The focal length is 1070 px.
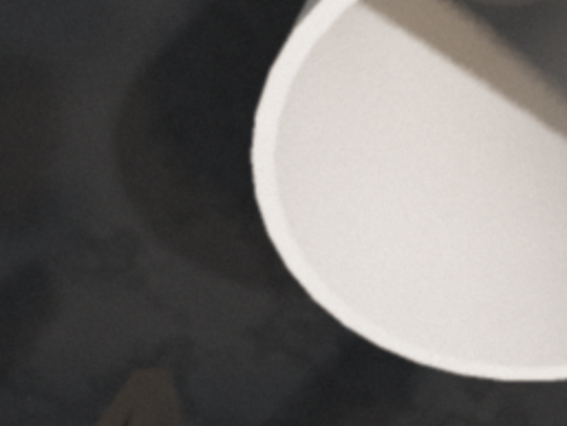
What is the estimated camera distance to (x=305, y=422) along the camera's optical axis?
353 mm

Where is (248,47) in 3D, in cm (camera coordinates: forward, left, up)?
(26.8, 0.9, 4.1)

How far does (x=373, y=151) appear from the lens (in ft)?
0.641

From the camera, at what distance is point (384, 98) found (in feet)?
0.678

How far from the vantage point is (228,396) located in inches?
13.75

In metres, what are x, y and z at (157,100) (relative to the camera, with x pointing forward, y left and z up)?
(0.281, 0.032, 0.029)

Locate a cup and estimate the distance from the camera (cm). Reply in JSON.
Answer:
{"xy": [539, 98], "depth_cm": 22.1}

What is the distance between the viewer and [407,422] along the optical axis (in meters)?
0.348

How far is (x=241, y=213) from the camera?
30.1 centimetres

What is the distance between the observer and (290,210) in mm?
163

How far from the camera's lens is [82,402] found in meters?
0.359
